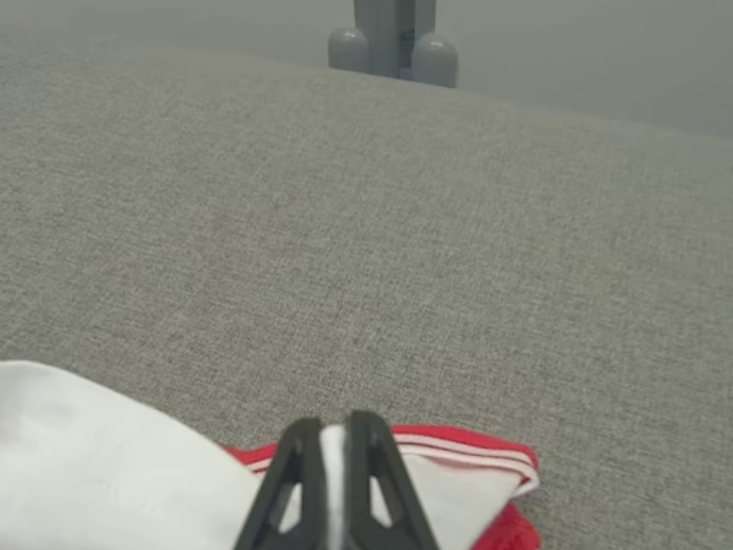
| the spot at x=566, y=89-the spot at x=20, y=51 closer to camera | the spot at x=20, y=51 |
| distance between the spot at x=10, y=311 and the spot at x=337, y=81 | 20.1 cm |
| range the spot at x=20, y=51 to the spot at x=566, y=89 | 41.9 cm |
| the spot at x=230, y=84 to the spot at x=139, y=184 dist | 9.4 cm |
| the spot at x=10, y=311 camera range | 23.9 cm |
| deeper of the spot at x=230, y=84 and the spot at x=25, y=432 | the spot at x=230, y=84 |
